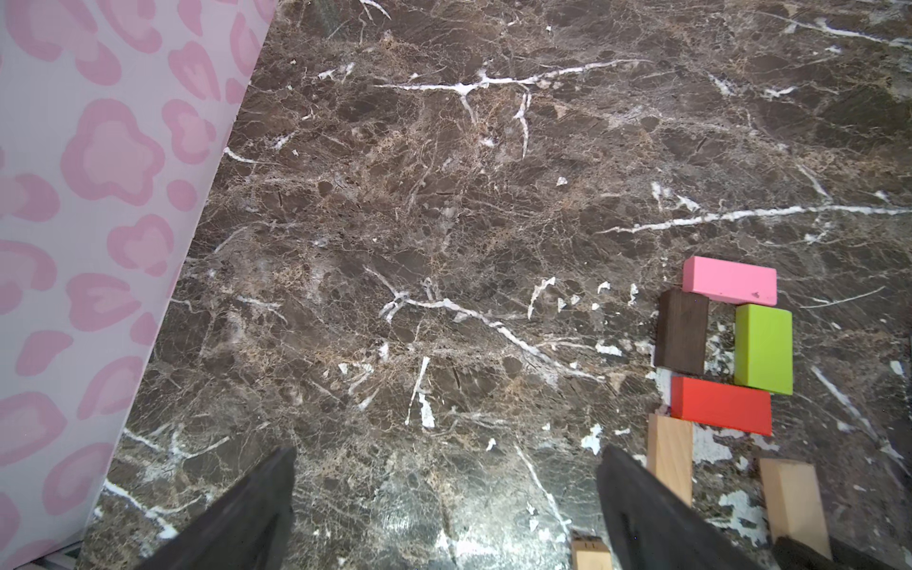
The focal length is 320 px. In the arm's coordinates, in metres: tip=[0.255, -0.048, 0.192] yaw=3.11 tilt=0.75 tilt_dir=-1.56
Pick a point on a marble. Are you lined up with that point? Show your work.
Marble: pixel (486, 165)
Going straight down, the gripper lands at: (456, 411)
Gap right in the image ≈ 0.033 m
Gap up in the image ≈ 0.217 m
Image right, in the arm's axes = (cos(yaw), sin(yaw)) = (cos(3.11), sin(3.11)) = (-1.000, 0.032)
Image up, in the arm's axes = (-sin(yaw), cos(yaw)) = (-0.032, -1.000)
Move = gap right · image right + gap up · image up = 0.033 · (-1.000, 0.032) + 0.217 · (-0.032, -1.000) = (-0.040, -0.216) m
New position = tip + move = (0.255, -0.048) + (-0.040, -0.216) = (0.215, -0.264) m
Length of the move = √((-0.040)² + (-0.216)²) = 0.220 m
Lined up (within 0.02 m)? 0.220 ≥ 0.02, so no
